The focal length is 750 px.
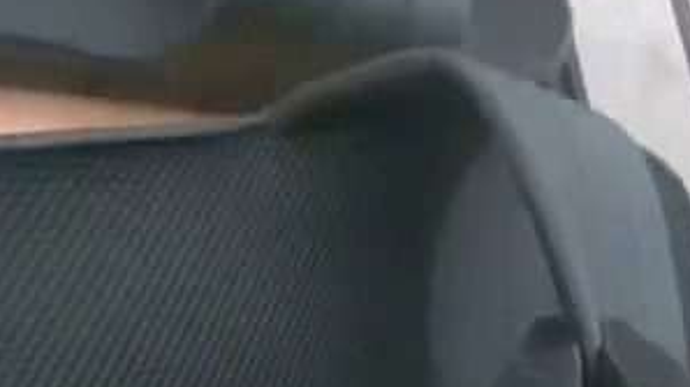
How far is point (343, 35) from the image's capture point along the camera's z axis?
0.572 ft

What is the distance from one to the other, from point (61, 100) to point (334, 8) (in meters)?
0.069

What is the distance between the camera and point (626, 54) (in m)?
1.699

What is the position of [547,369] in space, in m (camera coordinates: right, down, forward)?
(0.023, 0.020, 0.082)

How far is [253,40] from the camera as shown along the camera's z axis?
174 millimetres

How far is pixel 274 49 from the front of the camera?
0.583 ft

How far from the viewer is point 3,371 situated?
0.425 feet

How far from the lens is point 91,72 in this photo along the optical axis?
17.3cm

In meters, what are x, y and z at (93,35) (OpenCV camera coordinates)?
(-0.050, -0.032, 0.169)

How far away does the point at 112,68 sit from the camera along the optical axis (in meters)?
0.173

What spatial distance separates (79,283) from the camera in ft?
0.451

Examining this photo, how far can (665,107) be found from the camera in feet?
5.593

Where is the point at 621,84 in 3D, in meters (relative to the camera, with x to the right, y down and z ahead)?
(0.629, -0.251, 1.666)
